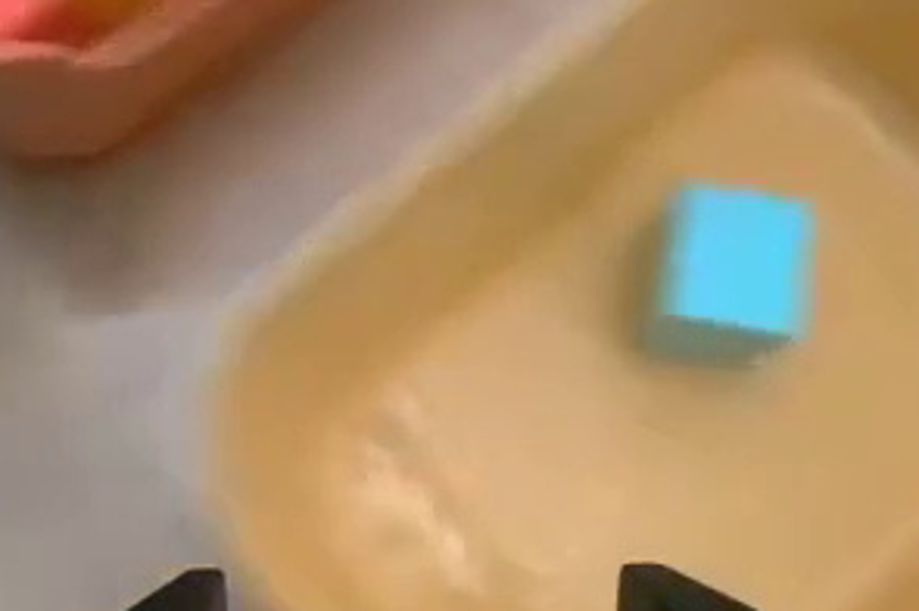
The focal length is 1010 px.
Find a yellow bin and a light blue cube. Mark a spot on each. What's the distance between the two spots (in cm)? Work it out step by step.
Yellow bin: pixel (901, 484), depth ≈ 23.4 cm
Light blue cube: pixel (730, 307), depth ≈ 21.2 cm
Offset in the image plane ≈ 6.3 cm
Depth offset = 23.4 - 21.2 = 2.2 cm
Straight-line distance = √(offset in the image plane² + depth offset²) = √(6.3² + 2.2²) = 6.7 cm
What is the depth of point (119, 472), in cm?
23.7
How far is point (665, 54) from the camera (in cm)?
20.7
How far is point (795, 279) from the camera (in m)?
0.213
